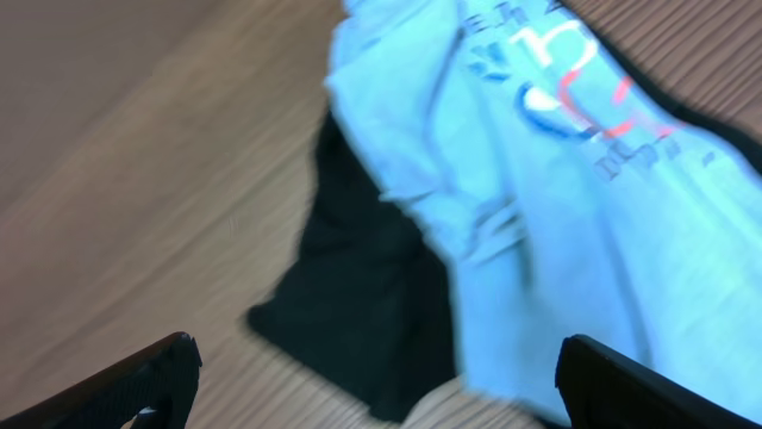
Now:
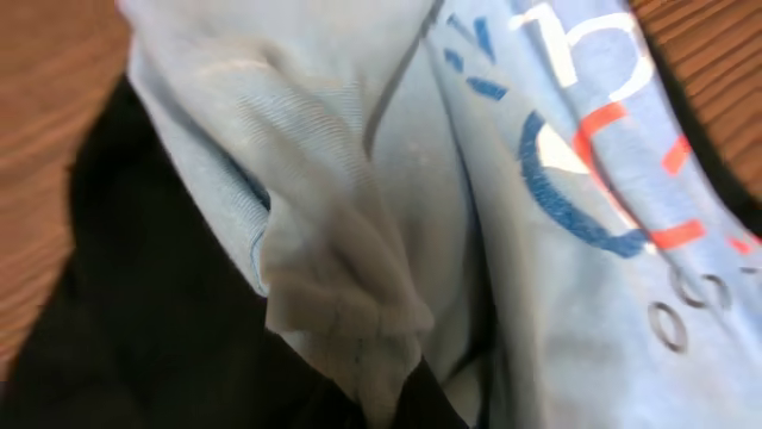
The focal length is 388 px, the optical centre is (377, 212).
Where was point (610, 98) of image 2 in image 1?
[572, 67]
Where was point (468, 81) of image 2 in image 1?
[485, 77]
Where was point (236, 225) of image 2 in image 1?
[393, 157]
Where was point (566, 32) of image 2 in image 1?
[541, 39]
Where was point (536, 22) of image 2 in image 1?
[523, 38]
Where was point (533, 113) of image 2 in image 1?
[528, 83]
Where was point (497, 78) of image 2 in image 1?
[504, 71]
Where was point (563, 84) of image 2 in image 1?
[543, 66]
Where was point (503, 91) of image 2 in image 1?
[508, 76]
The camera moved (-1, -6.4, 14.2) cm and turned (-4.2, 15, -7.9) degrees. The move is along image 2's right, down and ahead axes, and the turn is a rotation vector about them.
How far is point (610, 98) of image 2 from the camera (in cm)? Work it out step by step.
Match in image 1: (572, 67)
Lens distortion: small
Without the rotation = (572, 67) rotated by (4.2, -15, 7.9) degrees = (479, 69)
Parallax in x = 479 - 610 = -131 px
Pixels from centre = 479 - 377 = 102 px
Depth = (focal length * move right - pixels from centre * move ahead) / parallax = (388 * (-1) - 102 * 14.2) / (-131) = (-388 - 1448.4) / (-131) = -1836.4 / (-131) = 14.0 cm
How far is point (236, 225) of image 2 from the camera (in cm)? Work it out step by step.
Match in image 1: (393, 157)
Lens distortion: small
Without the rotation = (393, 157) rotated by (4.2, -15, 7.9) degrees = (300, 122)
Parallax in y = 122 - 225 = -103 px
Pixels from centre = 122 - 212 = -90 px
Depth = (focal length * move down - pixels from centre * move ahead) / parallax = (388 * (-6.4) - (-90) * 14.2) / (-103) = (-2483.2 - (-1278)) / (-103) = -1205.2 / (-103) = 11.7 cm
